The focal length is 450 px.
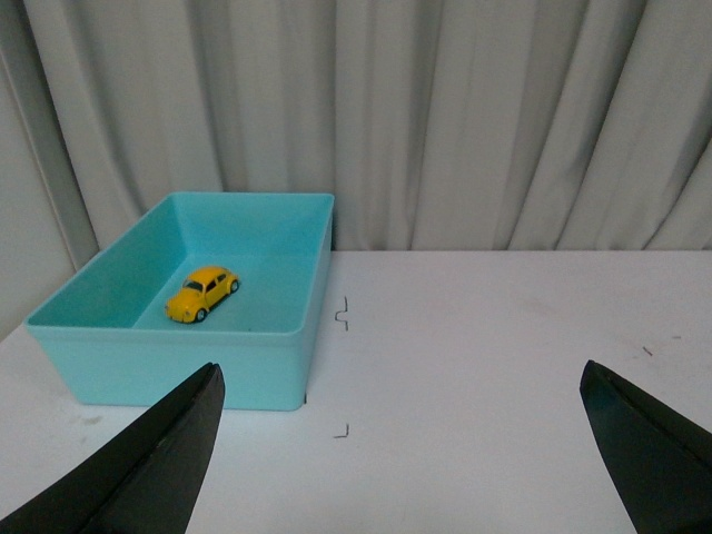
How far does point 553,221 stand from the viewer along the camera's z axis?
0.640 meters

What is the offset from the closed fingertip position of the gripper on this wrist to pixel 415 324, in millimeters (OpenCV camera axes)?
(65, 41, 446)

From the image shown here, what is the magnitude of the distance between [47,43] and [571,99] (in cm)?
62.3

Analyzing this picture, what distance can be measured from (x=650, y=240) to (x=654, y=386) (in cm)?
28.3

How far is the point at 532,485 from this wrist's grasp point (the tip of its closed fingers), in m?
0.332

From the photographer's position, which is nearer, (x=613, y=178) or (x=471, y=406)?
(x=471, y=406)

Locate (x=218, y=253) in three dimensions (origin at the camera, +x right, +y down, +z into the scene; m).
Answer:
(-0.204, -0.030, 0.660)

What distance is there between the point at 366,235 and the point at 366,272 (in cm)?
5.5

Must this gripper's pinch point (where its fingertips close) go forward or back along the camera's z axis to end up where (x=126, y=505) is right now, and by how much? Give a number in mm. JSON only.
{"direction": "back", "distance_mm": 36}

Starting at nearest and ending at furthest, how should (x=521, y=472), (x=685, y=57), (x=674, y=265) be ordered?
(x=521, y=472) < (x=685, y=57) < (x=674, y=265)

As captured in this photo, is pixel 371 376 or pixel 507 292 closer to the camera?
pixel 371 376

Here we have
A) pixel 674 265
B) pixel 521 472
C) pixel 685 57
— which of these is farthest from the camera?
pixel 674 265

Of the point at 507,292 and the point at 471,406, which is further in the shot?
the point at 507,292

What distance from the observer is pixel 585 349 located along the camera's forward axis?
51.0 centimetres

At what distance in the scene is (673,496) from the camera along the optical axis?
0.249 feet

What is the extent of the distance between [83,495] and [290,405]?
14.37 inches

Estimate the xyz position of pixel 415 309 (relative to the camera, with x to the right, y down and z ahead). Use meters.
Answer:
(0.077, 0.047, 0.575)

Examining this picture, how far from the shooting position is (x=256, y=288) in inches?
23.51

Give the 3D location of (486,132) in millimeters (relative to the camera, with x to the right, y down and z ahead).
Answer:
(168, -180, 565)

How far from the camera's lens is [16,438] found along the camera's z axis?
39.4 cm

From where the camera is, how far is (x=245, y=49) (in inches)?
20.45

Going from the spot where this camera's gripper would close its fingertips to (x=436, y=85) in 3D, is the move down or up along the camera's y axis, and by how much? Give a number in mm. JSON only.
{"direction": "up", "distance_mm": 249}

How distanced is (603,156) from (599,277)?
0.591 feet

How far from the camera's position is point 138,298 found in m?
0.527

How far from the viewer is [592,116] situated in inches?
22.41

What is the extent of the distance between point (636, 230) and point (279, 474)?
57.9cm

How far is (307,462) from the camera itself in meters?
0.377
